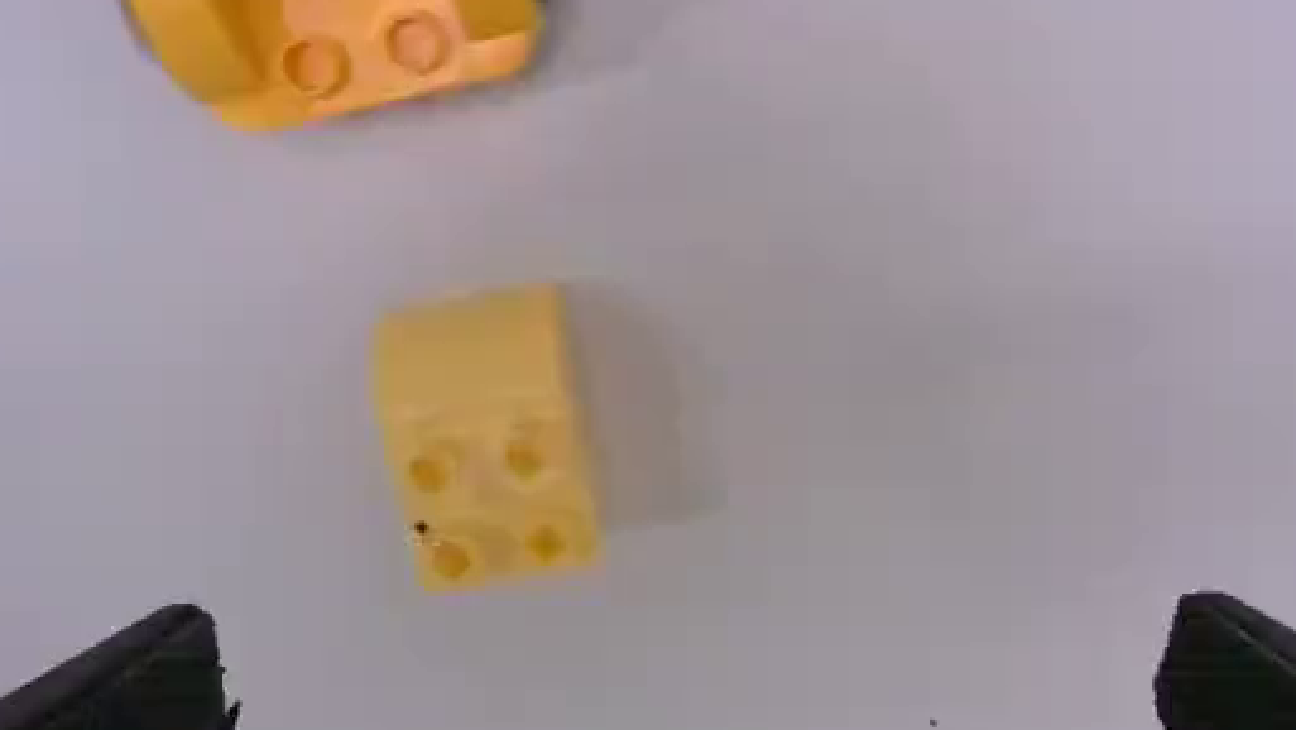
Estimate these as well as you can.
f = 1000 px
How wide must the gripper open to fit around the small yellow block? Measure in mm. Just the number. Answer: 32
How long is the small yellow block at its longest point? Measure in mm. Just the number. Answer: 48
